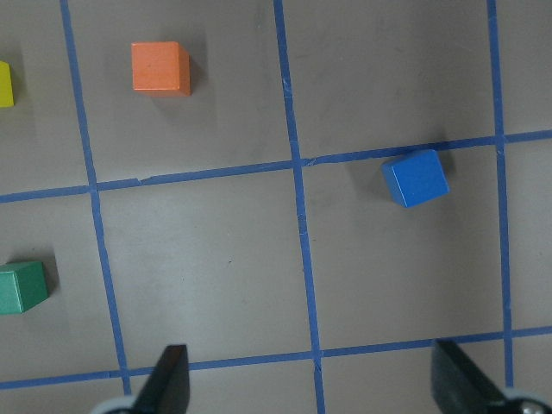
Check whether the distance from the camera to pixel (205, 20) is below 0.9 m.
Yes
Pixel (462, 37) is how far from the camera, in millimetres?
453 mm
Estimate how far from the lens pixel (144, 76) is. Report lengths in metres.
0.418 m
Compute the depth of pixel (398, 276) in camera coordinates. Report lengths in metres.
0.490 m
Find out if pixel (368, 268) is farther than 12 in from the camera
Yes
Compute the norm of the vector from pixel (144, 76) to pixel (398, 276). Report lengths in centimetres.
37.1 cm
